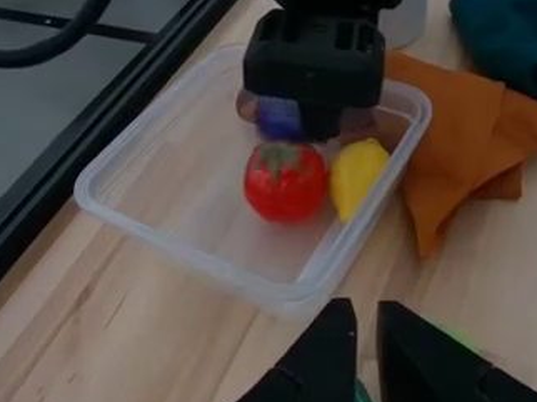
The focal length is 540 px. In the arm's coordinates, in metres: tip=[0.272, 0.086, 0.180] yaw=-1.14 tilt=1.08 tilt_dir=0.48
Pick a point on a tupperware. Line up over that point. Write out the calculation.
Tupperware: at (205, 214)
Where the gripper would land: below the picture
Error right in the picture: about -0.105 m
Error up in the picture: about 0.208 m
Picture right, in the arm's axes = (cos(yaw), sin(yaw)) = (cos(-1.14), sin(-1.14)) = (0.418, -0.909)
Picture up, in the arm's axes = (-sin(yaw), cos(yaw)) = (0.909, 0.418)
Move = error right * picture right + error up * picture up = -0.105 * (0.418, -0.909) + 0.208 * (0.909, 0.418) = (0.145, 0.182) m
New position = tip + move = (0.272, 0.086) + (0.145, 0.182) = (0.417, 0.268) m
Distance to move = sqrt(0.145^2 + 0.182^2) = 0.233 m
Lined up before the move (within 0.02 m)? 0.233 >= 0.02, so no
